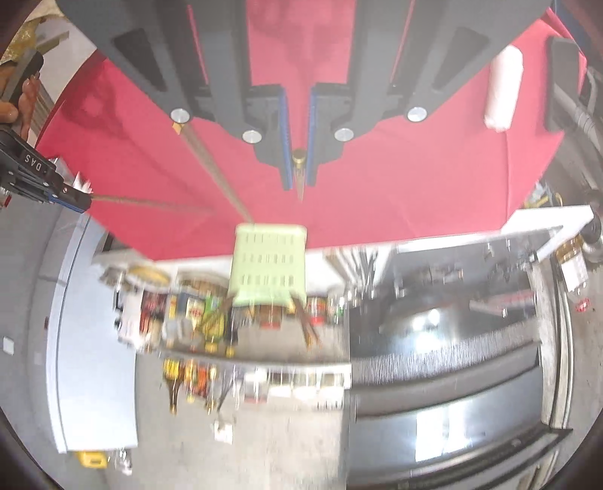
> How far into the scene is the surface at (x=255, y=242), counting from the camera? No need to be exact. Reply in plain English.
I'd estimate 17 in.
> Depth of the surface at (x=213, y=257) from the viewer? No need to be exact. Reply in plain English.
That's 22 in.
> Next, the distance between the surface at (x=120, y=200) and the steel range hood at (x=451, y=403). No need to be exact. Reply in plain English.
It's about 45 in.
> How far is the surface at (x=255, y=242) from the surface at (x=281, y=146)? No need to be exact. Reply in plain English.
~14 in
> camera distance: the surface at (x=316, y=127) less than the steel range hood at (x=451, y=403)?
yes
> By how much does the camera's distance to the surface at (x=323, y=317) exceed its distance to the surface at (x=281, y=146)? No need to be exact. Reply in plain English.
The surface at (x=323, y=317) sits 29 in further back.
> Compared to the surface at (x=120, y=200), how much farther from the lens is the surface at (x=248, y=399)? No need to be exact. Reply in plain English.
I'd say 12 in.
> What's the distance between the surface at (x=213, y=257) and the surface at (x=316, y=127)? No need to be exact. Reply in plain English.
That's roughly 22 in.
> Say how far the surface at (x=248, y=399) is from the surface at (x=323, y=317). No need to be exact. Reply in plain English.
17 in or so.
